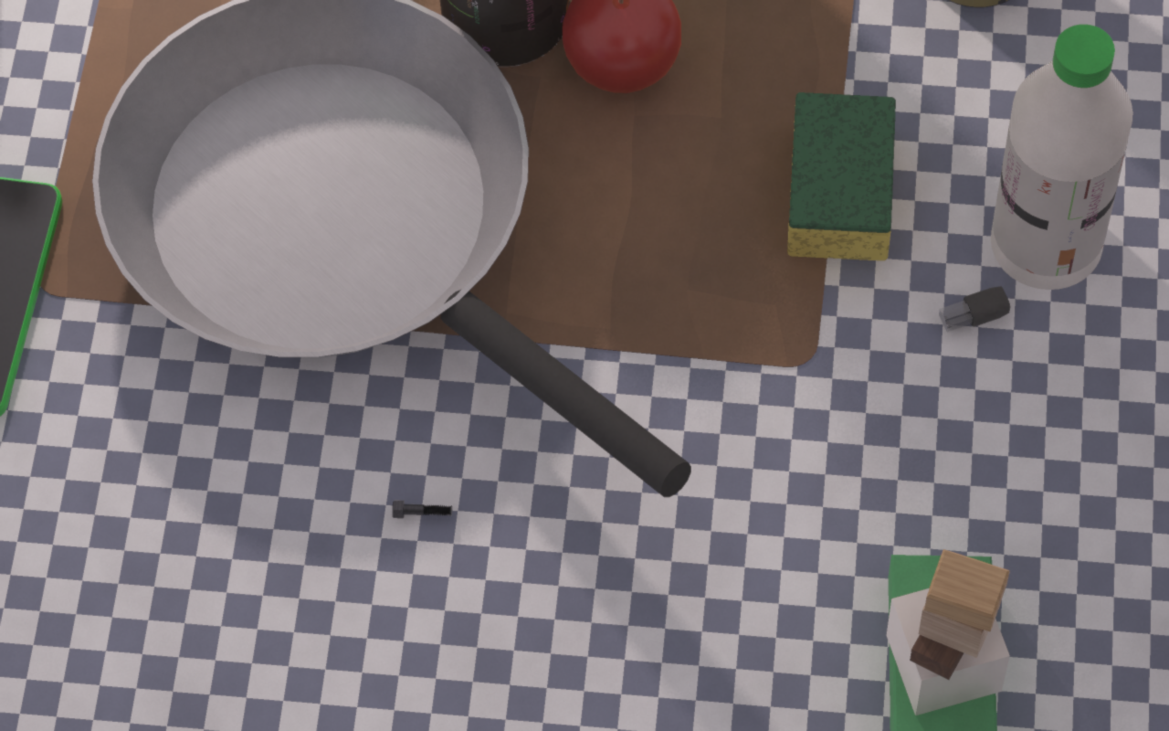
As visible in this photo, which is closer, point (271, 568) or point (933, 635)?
point (933, 635)

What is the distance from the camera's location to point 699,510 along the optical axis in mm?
1722

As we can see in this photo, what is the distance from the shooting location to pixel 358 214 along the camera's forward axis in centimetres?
180.8

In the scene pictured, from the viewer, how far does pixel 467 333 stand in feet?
5.67

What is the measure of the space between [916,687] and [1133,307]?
0.29 meters

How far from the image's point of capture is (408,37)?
72.20 inches

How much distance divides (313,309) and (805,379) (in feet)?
0.90

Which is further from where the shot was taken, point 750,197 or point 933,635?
point 750,197

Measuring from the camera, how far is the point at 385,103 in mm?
1842

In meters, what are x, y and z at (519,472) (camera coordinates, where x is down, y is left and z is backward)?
(0.058, 0.035, -1.735)

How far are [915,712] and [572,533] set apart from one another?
21.3 cm

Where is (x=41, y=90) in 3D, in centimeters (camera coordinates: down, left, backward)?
(-15.8, 31.2, -185.8)

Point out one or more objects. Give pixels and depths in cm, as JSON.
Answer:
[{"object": "plug", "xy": [975, 309], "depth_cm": 175.9}, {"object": "bolt", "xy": [418, 509], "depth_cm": 171.8}]

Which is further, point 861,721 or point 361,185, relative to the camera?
point 361,185

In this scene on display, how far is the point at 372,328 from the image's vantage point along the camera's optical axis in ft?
5.82

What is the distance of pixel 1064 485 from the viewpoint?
1.72 m

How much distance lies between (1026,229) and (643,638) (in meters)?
0.30

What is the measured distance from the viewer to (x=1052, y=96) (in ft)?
5.40
